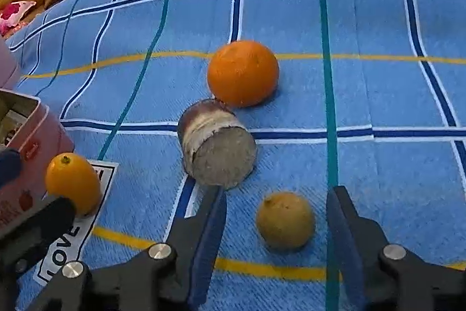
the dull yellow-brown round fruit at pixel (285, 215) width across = 1.0 in
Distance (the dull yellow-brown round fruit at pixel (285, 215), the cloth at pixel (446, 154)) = 3.8 in
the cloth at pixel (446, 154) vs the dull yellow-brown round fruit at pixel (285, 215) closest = The dull yellow-brown round fruit
